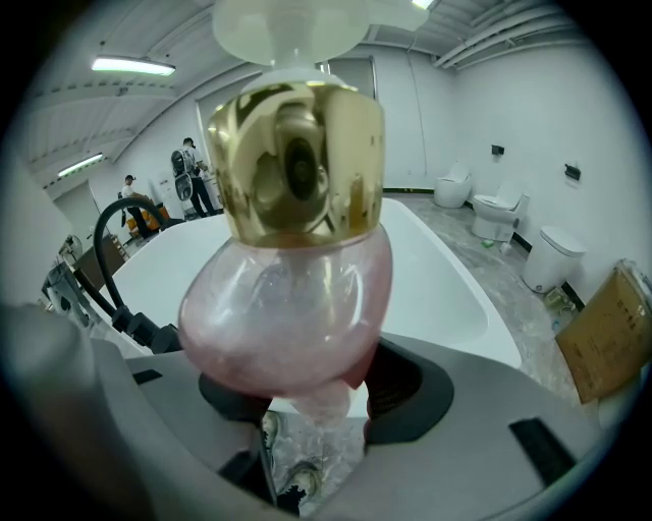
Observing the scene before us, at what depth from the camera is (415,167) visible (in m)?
2.305

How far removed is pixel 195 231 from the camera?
676mm

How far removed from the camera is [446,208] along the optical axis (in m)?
1.947

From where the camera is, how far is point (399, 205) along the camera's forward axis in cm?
56.0

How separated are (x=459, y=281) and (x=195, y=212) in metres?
4.181

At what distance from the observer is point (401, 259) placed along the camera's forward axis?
1.049 feet

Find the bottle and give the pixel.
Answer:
(284,305)

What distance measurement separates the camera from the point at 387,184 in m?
2.563

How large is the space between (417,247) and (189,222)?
1158 millimetres

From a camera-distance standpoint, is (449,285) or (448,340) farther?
(449,285)

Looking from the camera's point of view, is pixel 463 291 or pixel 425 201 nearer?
pixel 463 291

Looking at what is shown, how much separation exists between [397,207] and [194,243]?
2.973ft

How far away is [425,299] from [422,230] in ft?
0.809

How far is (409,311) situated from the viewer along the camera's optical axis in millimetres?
219

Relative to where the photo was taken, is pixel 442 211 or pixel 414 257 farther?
pixel 442 211

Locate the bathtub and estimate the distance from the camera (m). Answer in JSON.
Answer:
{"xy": [427, 275], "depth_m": 0.269}

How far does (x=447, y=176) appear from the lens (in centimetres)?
194.6

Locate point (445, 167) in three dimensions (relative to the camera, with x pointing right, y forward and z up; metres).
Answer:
(2.196, 2.179, 1.672)

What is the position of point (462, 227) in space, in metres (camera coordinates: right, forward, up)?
(1.617, 1.475, 0.362)
